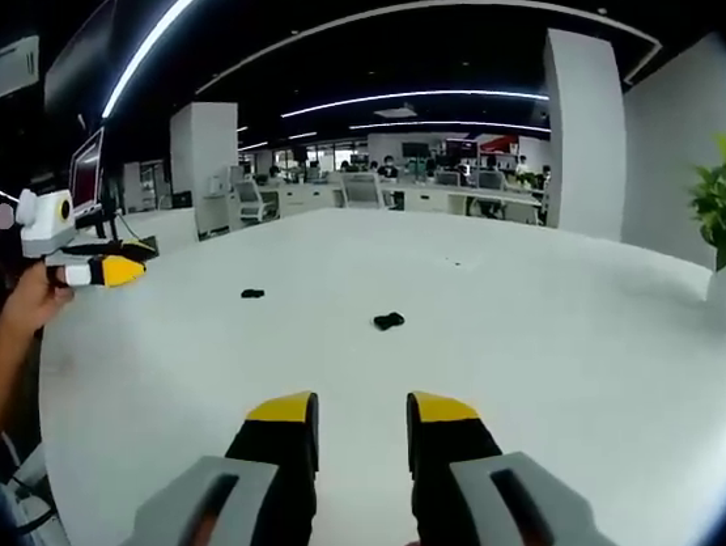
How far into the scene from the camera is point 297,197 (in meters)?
2.88

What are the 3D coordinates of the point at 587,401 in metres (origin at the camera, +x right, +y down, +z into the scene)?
(0.187, 0.106, 0.156)

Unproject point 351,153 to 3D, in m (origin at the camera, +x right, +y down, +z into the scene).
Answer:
(-0.217, -2.179, 4.775)

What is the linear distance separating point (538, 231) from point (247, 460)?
91.8 cm

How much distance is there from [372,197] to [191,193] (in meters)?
3.30

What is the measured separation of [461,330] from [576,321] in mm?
163

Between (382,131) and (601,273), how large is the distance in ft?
16.80

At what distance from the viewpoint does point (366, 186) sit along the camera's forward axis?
2.36 metres

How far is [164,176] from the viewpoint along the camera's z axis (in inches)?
169.53

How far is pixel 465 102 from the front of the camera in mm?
4185

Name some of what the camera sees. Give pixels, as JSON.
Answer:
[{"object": "monitor", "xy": [88, 166]}]

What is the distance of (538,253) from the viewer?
0.53 meters

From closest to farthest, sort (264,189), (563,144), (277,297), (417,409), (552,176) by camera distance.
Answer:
(417,409) → (277,297) → (563,144) → (552,176) → (264,189)

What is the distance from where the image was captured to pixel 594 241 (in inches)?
25.74

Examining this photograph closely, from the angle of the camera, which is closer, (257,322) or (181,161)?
(257,322)

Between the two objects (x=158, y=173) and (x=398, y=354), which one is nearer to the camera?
(x=398, y=354)

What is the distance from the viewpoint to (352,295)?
36.7 cm

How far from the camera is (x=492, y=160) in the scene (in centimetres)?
360.2
